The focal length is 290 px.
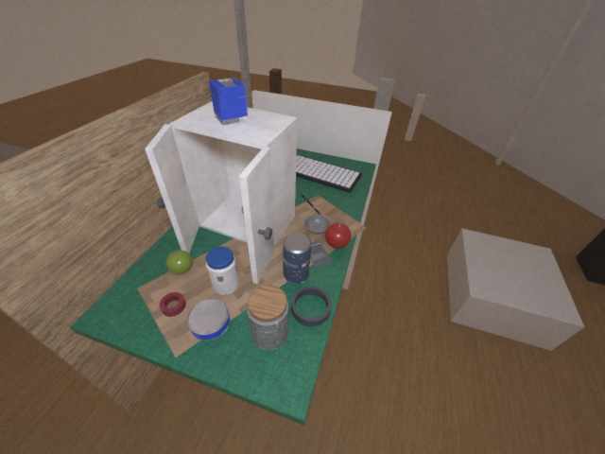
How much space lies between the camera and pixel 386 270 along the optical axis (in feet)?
6.18

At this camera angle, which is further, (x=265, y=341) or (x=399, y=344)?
(x=399, y=344)

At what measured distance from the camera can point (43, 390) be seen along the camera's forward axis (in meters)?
1.30

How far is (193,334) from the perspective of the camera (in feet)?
1.97

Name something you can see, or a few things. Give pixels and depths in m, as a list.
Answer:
- card (319, 254): 0.796 m
- keyboard (326, 174): 1.074 m
- jar (222, 270): 0.627 m

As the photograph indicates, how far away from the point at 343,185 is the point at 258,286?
498 mm

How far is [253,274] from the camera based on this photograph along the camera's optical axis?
692 millimetres

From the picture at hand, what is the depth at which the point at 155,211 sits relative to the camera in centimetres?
108.1

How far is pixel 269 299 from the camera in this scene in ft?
1.77

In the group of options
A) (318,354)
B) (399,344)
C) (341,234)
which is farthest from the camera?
(399,344)

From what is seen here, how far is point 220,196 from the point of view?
0.91 m

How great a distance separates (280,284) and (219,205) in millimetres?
362

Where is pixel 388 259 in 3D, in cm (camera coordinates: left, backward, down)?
(-58.4, -195.9, 22.3)

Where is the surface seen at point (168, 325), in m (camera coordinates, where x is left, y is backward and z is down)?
(0.292, -0.627, 0.216)

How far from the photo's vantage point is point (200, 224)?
2.808ft

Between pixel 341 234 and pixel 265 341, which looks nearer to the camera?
pixel 265 341

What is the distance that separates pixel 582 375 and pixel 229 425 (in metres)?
1.74

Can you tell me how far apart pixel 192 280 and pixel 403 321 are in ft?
4.27
